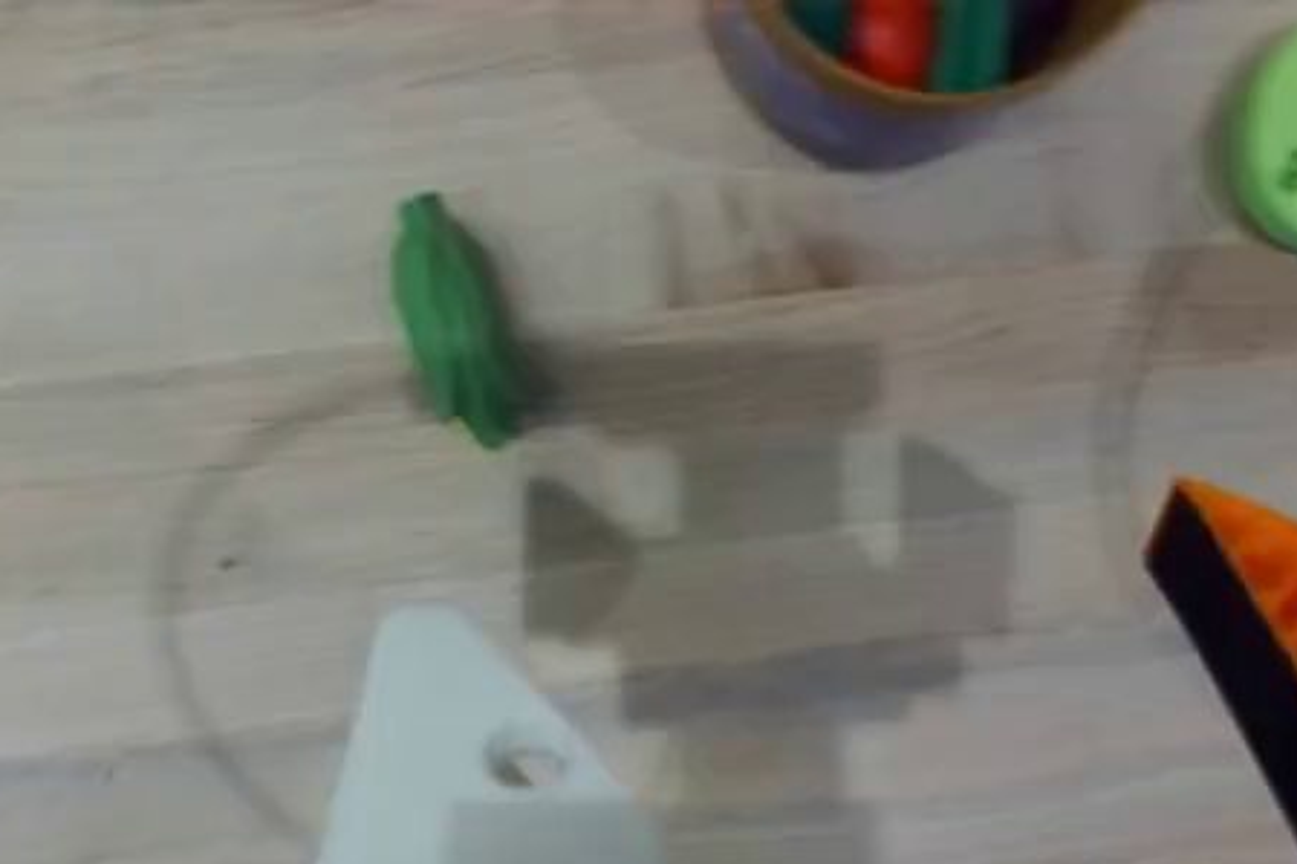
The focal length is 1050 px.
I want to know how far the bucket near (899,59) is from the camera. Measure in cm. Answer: 35.6 cm from the camera.
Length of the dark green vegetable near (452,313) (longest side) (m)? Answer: I'd say 0.098 m.
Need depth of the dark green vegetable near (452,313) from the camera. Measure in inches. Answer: 15.2 in from the camera.
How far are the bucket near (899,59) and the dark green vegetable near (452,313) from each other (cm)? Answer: The distance is about 17.9 cm.
